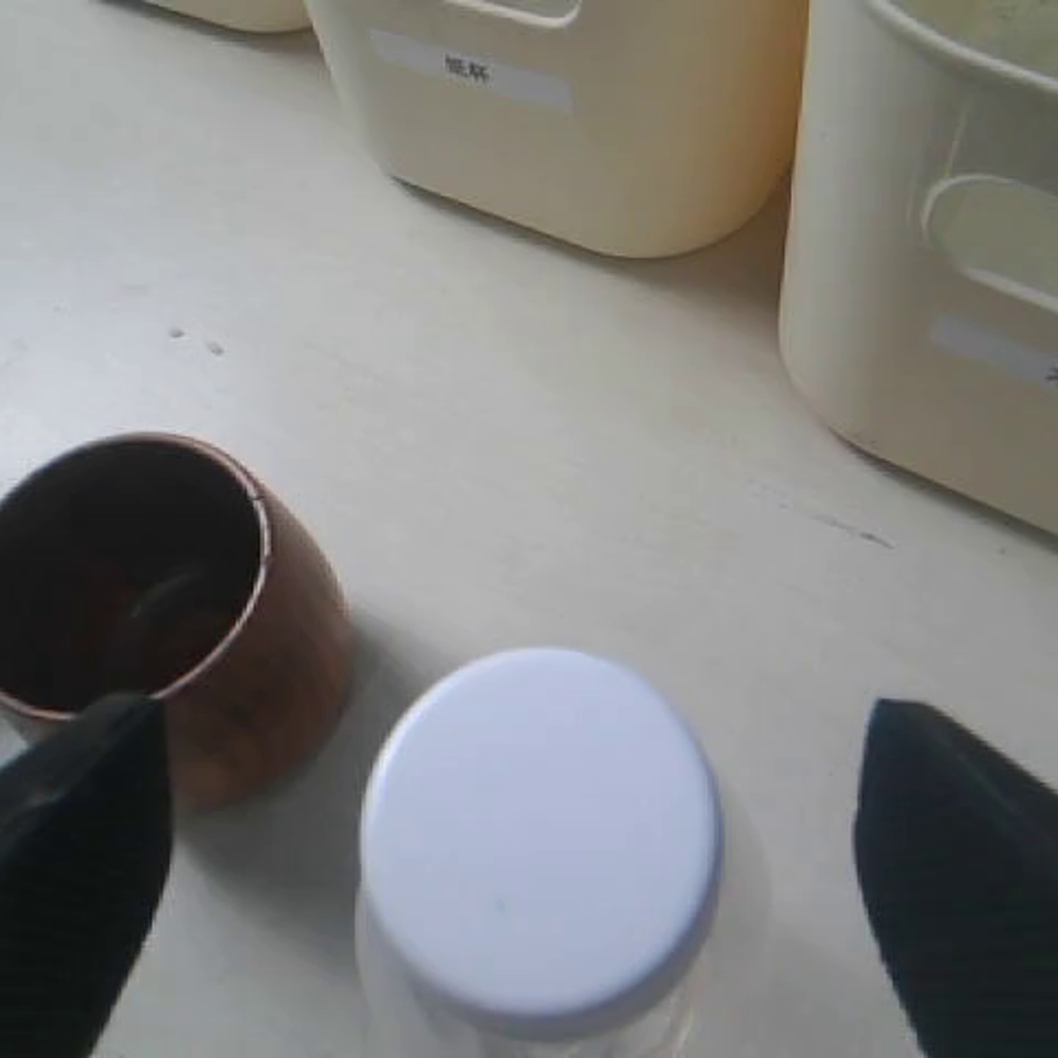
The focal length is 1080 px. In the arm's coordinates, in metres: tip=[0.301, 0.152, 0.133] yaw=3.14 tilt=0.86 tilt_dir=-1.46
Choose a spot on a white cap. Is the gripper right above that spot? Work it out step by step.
White cap: pixel (545, 829)
Going straight down, the gripper lands at: (521, 772)
Offset right in the image: about 0.003 m
Offset up in the image: about -0.007 m
Image right, in the arm's axes = (cos(yaw), sin(yaw)) = (cos(3.14), sin(3.14)) = (-1.000, 0.002)
Image up, in the arm's axes = (-sin(yaw), cos(yaw)) = (-0.002, -1.000)
Move = offset right * image right + offset up * image up = 0.003 * (-1.000, 0.002) + (-0.007) * (-0.002, -1.000) = (-0.003, 0.007) m
Target = tip + move = (0.301, 0.152) + (-0.003, 0.007) = (0.298, 0.159) m
Length of the move = sqrt((-0.003)^2 + 0.007^2) = 0.008 m
Lined up (within 0.02 m)? 0.008 < 0.02, so yes
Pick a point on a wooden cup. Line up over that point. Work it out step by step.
Wooden cup: pixel (157, 607)
Going straight down, the gripper lands at: (521, 772)
Offset right in the image: about -0.106 m
Offset up in the image: about 0.074 m
Image right, in the arm's axes = (cos(yaw), sin(yaw)) = (cos(3.14), sin(3.14)) = (-1.000, 0.002)
Image up, in the arm's axes = (-sin(yaw), cos(yaw)) = (-0.002, -1.000)
Move = offset right * image right + offset up * image up = -0.106 * (-1.000, 0.002) + 0.074 * (-0.002, -1.000) = (0.106, -0.074) m
Target = tip + move = (0.301, 0.152) + (0.106, -0.074) = (0.407, 0.078) m
Length of the move = sqrt(0.106^2 + (-0.074)^2) = 0.129 m
Lined up before moving (within 0.02 m)? 0.129 >= 0.02, so no
